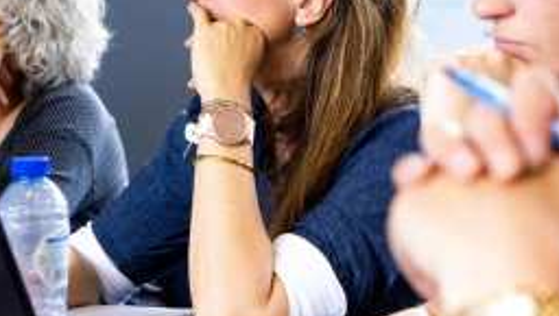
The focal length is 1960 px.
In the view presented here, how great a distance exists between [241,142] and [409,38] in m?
0.27

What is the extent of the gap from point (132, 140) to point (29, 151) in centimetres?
101

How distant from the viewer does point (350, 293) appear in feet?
6.65

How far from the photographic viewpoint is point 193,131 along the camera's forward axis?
2.11 m

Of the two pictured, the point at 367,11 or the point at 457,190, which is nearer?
the point at 457,190

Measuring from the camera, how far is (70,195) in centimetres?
269

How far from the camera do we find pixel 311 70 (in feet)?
7.29

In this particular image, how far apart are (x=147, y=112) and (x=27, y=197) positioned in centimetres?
196

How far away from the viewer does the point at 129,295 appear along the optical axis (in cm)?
240

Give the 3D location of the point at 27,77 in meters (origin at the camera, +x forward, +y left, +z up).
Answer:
(2.78, 0.36, 0.12)

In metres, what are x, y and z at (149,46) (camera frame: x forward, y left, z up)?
(3.73, 0.25, 0.21)

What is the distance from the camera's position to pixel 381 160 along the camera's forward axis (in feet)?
6.84

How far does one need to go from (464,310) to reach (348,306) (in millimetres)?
1147

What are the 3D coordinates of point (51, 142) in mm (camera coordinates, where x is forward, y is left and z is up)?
(2712, 317, 21)

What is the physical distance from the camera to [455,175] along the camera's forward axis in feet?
2.96

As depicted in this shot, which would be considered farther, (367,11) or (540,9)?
(367,11)

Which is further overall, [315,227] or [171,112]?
[171,112]

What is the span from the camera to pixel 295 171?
2150mm

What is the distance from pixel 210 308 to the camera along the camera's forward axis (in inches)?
76.4

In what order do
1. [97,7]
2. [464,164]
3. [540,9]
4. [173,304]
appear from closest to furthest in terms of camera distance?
[464,164]
[540,9]
[173,304]
[97,7]

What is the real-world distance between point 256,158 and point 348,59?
0.52ft

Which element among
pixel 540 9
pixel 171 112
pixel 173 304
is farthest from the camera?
pixel 171 112

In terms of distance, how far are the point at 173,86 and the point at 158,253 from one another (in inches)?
57.5
